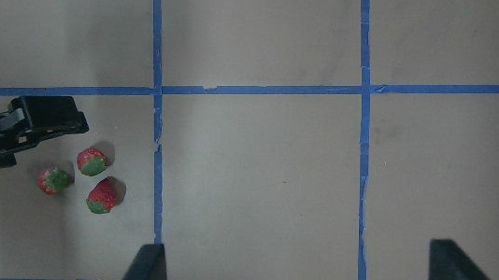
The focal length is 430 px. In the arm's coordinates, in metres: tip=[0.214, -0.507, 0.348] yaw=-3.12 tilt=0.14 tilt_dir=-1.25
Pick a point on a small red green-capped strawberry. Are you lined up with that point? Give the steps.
Small red green-capped strawberry: at (53, 179)
Spot straight below the gripper: (288, 153)
Gap right in the image ≈ -0.272 m
Gap up in the image ≈ -0.023 m
Image right, in the arm's axes = (cos(yaw), sin(yaw)) = (cos(-3.12), sin(-3.12)) = (-1.000, -0.022)
Image up, in the arm's axes = (-sin(yaw), cos(yaw)) = (0.022, -1.000)
Move = gap right × image right + gap up × image up = -0.272 × (-1.000, -0.022) + (-0.023) × (0.022, -1.000) = (0.271, 0.029) m
New position = tip + move = (0.214, -0.507) + (0.271, 0.029) = (0.485, -0.478) m
Distance to move = √(0.271² + 0.029²) = 0.273 m
Lined up (within 0.02 m)? 0.273 ≥ 0.02, so no
